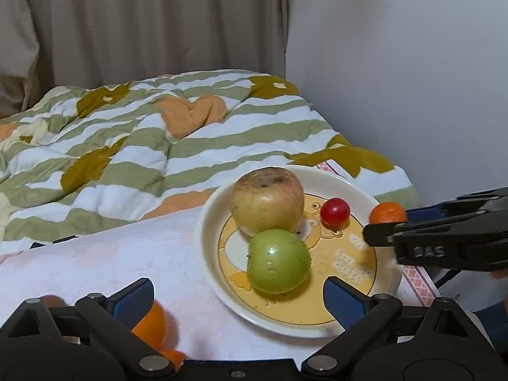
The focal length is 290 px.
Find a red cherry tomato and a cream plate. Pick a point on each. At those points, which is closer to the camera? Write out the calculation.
Red cherry tomato: pixel (335, 213), depth: about 28.7 cm
Cream plate: pixel (297, 313), depth: about 23.4 cm
Comparison: 23.4 < 28.7
Answer: cream plate
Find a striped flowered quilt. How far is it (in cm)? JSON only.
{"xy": [87, 161], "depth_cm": 64.9}
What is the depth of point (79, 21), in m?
0.864
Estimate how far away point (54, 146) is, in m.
0.744
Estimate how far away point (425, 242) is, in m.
0.128
